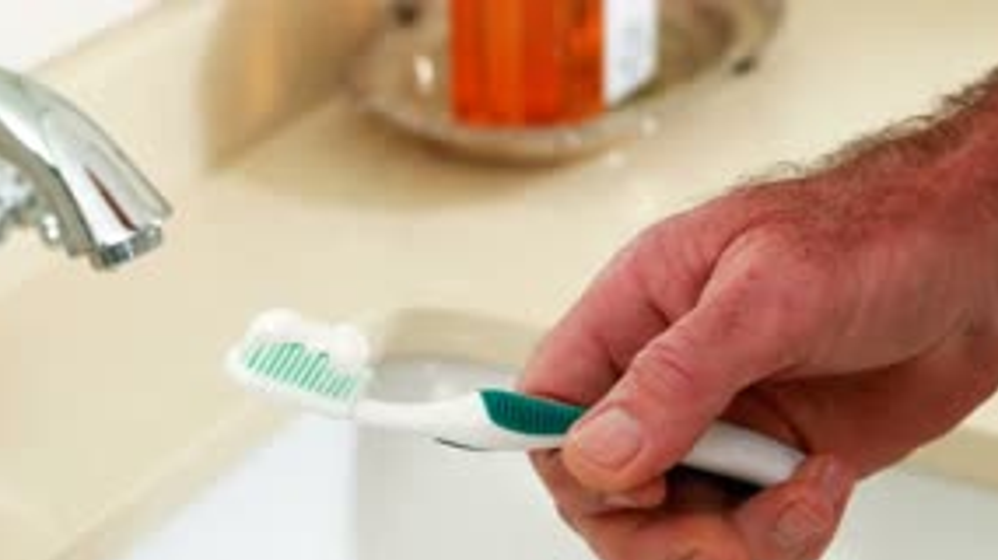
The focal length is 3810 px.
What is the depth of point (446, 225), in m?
1.48
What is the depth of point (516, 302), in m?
1.41
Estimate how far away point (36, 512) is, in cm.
129.3
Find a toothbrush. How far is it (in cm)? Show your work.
Location: (460, 418)
Opposite edges: (229, 355), (789, 474)
Size in the image = √((789 − 229)² + (474 − 355)²) = 573 px
Physical size ≈ 17.4 cm
Distance from the camera = focal length × physical size / size in the image = 3810 × 17.4 / 573 = 115.7 cm
